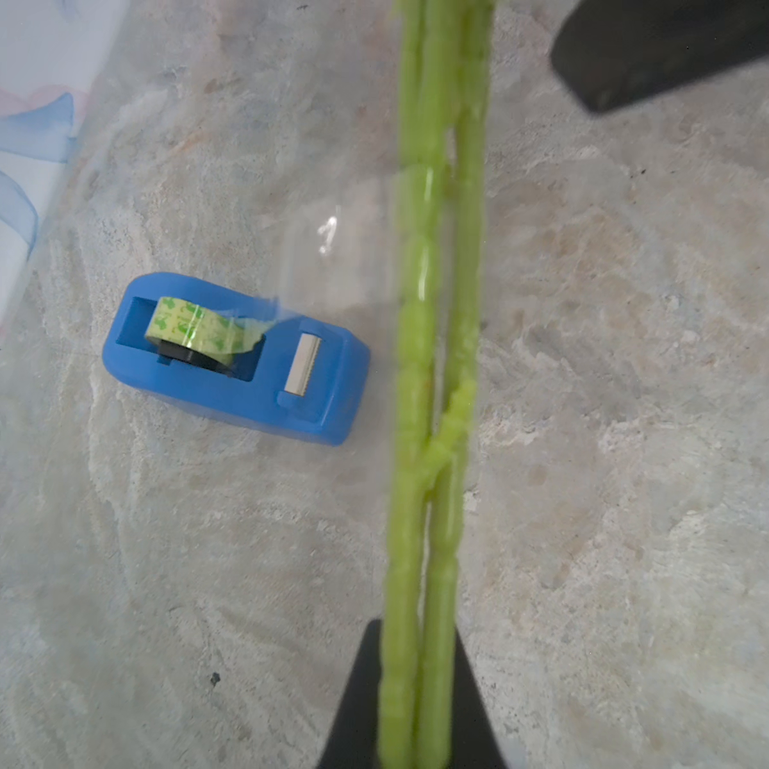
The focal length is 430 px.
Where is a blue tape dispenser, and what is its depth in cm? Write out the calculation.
Location: (265, 370)
Edges: (113, 322), (361, 394)
Apparent size = √((361 - 113)² + (394 - 322)²) = 258 px
True size ≈ 12.1 cm
Distance = focal length × true size / apparent size = 430 × 12.1 / 258 = 20.2 cm
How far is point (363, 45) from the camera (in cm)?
27.3
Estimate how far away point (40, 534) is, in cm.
24.7
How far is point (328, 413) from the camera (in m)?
0.19
